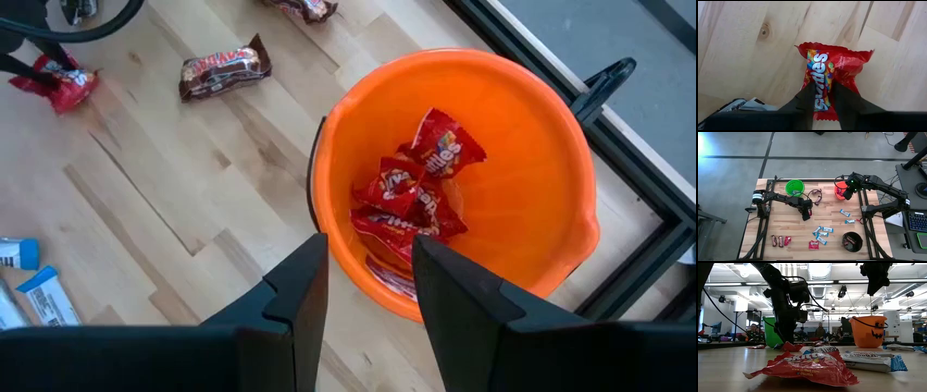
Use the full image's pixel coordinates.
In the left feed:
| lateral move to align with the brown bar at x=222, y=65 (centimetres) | 12.7 to the left |
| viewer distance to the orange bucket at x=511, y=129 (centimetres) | 25.1 |
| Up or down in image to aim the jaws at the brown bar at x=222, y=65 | up |
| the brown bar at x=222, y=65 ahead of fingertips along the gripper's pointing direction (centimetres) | 25.6 |
